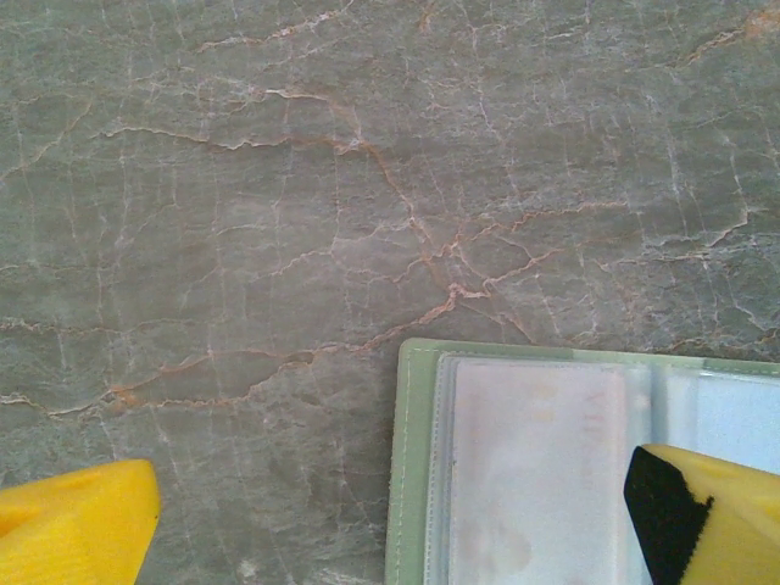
**Horizontally speaking, is the sage-green folding card holder located at x=516, y=439 right of the tool tip?**
Yes.

**What's the remaining forward stroke to the sage-green folding card holder located at x=516, y=439? Reply in plain English.**
Roughly 0.048m.

